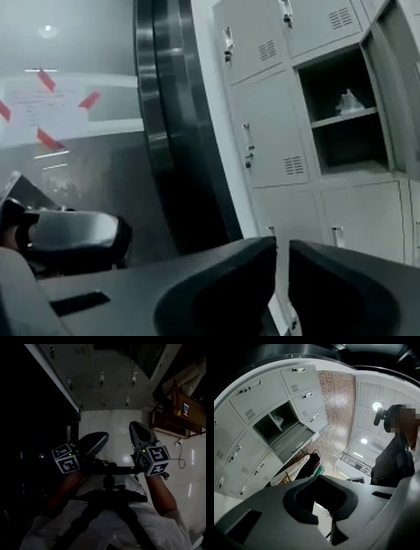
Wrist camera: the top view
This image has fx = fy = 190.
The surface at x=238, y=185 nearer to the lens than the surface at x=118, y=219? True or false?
False
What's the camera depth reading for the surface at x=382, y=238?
45 cm
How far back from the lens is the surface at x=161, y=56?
85 cm
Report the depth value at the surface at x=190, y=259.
9 cm
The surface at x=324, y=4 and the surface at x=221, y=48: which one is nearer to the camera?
The surface at x=324, y=4
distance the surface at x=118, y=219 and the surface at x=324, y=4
76 cm
